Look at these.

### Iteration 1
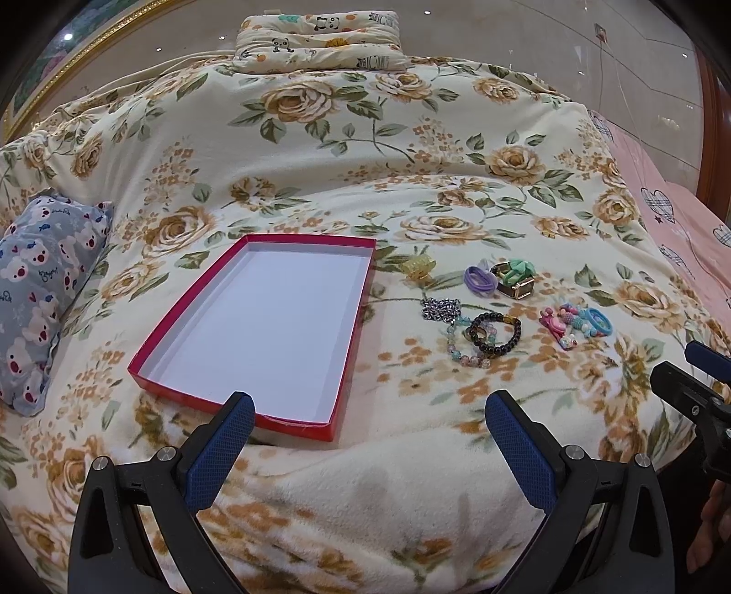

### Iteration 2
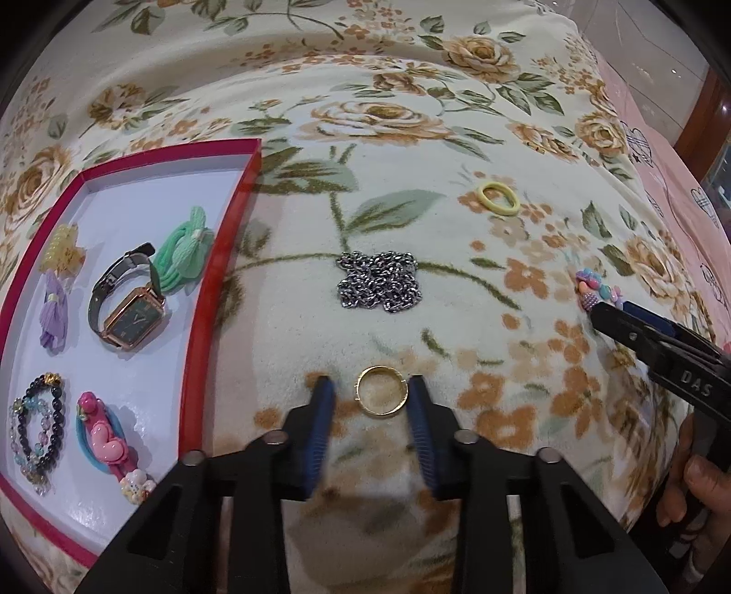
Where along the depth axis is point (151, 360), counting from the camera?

approximately 11.4 centimeters

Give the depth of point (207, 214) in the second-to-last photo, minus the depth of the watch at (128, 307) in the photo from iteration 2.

41.8 centimeters

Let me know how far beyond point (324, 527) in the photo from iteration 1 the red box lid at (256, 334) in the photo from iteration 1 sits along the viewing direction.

approximately 15.4 centimeters

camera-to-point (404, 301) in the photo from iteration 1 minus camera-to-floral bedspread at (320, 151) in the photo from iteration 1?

approximately -22.9 centimeters

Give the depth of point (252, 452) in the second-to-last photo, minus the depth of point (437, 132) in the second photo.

-6.6 centimeters

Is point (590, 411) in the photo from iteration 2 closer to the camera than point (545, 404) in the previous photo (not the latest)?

yes

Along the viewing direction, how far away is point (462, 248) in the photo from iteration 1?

approximately 40.8 centimeters

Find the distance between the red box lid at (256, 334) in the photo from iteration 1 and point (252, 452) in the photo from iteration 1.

approximately 13.5 centimeters

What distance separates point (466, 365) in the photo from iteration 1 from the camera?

approximately 24.2 centimeters

